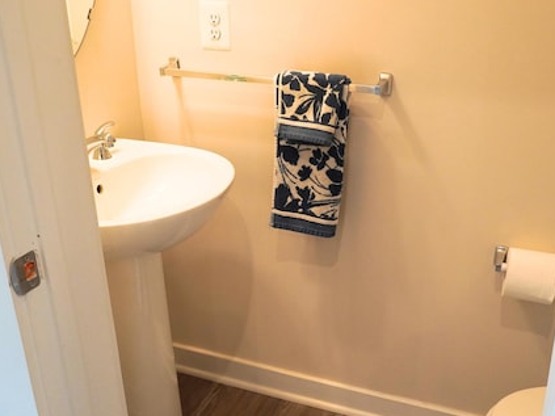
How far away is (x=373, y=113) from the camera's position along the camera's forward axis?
1.59 m

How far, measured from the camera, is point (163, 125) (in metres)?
1.86

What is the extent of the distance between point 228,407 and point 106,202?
3.00 ft

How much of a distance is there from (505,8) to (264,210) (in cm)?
91

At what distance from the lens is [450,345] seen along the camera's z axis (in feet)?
5.80

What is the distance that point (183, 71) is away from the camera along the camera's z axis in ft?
5.66

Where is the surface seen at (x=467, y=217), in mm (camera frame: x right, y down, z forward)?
(540, 26, 1596)

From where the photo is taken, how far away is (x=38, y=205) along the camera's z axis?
2.74 ft

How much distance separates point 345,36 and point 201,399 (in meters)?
1.36

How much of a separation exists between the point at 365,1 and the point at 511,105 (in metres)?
0.47

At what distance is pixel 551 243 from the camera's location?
1536 millimetres

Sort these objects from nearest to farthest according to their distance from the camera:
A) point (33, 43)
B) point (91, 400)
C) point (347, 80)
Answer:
point (33, 43), point (91, 400), point (347, 80)

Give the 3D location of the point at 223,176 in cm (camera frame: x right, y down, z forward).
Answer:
(-14, -8, 151)

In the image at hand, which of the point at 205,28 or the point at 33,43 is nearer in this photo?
the point at 33,43

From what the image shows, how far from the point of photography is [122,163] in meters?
1.58

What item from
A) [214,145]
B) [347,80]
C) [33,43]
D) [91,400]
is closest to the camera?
[33,43]

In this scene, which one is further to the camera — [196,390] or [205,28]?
[196,390]

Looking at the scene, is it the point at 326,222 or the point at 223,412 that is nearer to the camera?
the point at 326,222

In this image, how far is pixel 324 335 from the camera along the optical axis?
1.93 metres

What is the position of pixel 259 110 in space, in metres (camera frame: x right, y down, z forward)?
(-0.05, -0.29, 1.72)

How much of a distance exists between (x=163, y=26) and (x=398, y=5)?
2.32 ft

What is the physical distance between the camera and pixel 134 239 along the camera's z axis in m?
1.26

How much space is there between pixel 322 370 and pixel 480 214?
80 cm
